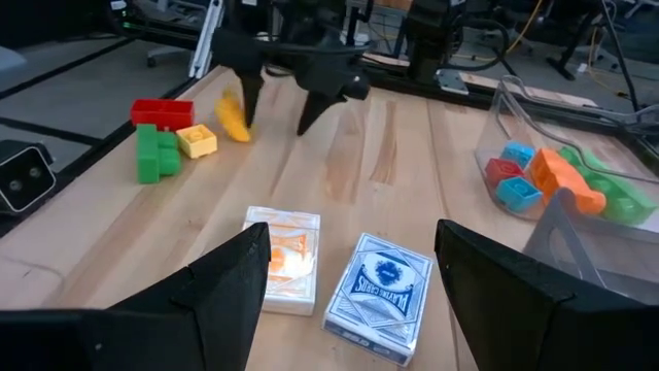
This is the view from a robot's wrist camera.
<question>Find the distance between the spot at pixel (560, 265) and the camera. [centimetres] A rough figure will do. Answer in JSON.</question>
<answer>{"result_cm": 26}</answer>
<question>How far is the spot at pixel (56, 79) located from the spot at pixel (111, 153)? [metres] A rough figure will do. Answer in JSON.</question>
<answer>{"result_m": 2.36}</answer>
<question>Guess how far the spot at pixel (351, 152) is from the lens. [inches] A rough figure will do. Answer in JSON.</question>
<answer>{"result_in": 17}</answer>
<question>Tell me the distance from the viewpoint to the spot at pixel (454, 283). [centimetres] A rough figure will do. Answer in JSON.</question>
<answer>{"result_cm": 10}</answer>
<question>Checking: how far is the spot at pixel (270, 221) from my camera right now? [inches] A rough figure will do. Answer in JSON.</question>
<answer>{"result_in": 12}</answer>
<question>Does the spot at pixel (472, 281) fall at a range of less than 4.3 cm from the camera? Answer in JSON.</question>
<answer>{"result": false}</answer>
